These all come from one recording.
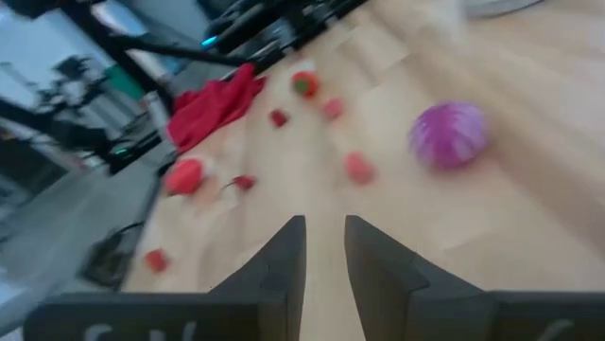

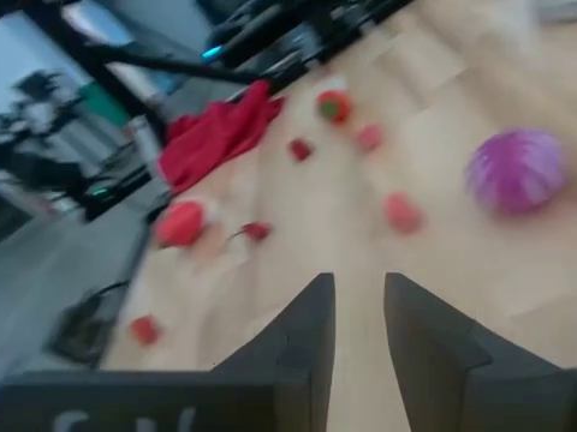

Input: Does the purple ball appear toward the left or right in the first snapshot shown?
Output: right
